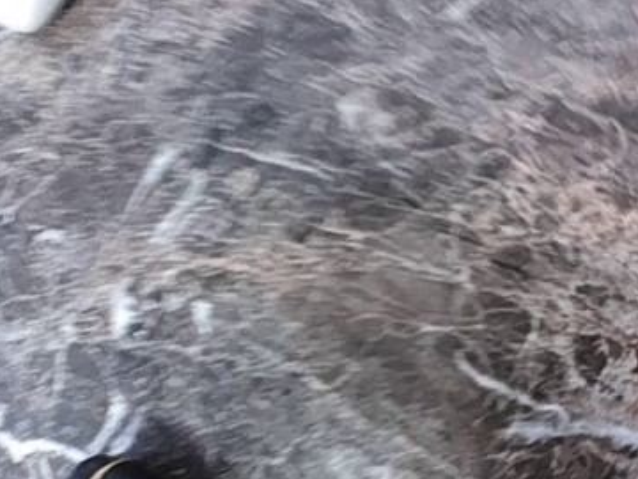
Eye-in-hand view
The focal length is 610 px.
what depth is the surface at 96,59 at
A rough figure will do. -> About 20 cm.
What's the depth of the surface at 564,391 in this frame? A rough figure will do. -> About 11 cm.
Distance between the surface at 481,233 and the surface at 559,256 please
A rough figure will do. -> About 2 cm.
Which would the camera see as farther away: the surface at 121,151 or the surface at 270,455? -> The surface at 121,151.
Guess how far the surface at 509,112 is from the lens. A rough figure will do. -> About 13 cm.
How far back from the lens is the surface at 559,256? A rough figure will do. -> About 12 cm.
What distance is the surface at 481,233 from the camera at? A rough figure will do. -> About 13 cm.
